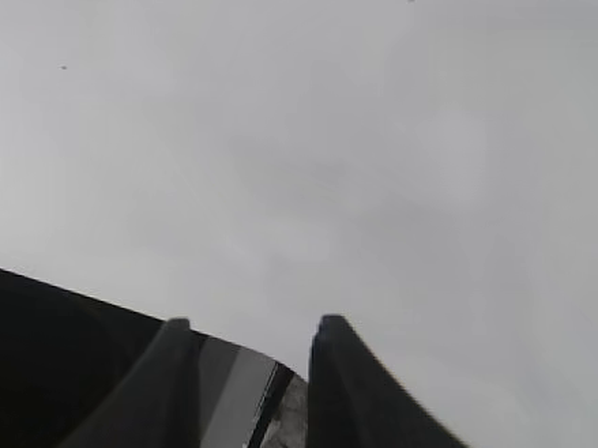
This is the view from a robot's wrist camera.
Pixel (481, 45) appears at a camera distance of 7.2 inches.
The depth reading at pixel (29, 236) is 9.2 inches.
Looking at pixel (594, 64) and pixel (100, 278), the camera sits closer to pixel (594, 64).
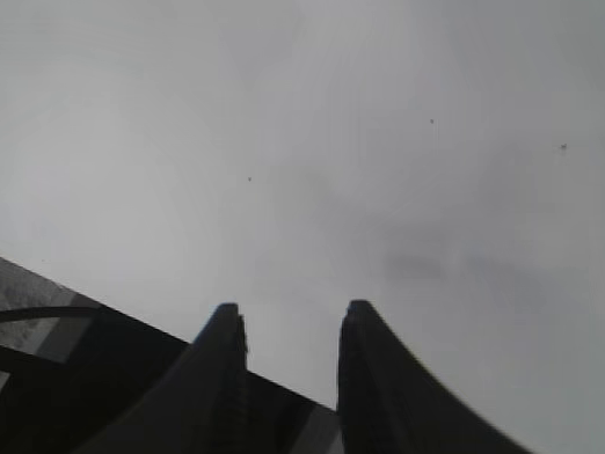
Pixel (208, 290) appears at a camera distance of 9.2 inches.
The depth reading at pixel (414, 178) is 7.4 inches.
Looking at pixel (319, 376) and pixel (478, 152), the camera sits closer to pixel (478, 152).
